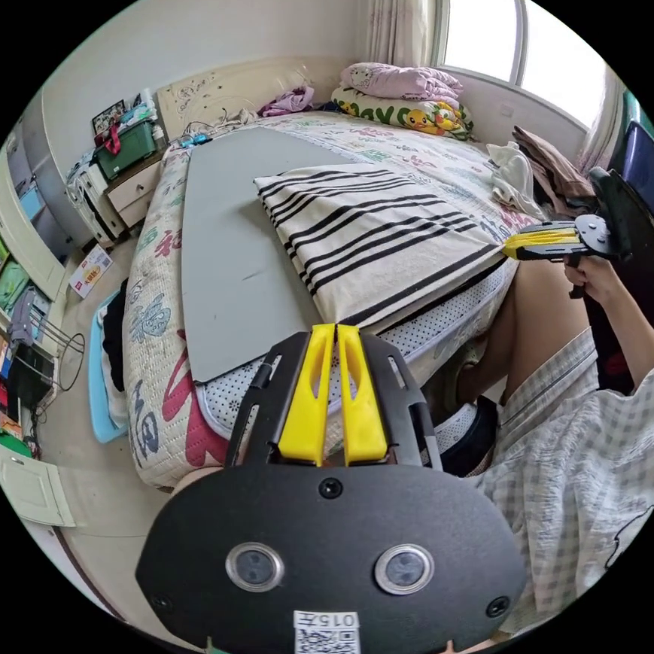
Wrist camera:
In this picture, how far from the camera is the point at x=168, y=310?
It's 10.9 inches away.
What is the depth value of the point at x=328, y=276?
9.7 inches, roughly.
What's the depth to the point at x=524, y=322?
That's 13.4 inches.
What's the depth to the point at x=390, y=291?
It's roughly 9.1 inches from the lens.
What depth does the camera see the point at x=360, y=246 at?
That's 10.5 inches.
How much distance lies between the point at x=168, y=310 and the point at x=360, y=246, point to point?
It comes to 12.0 inches.
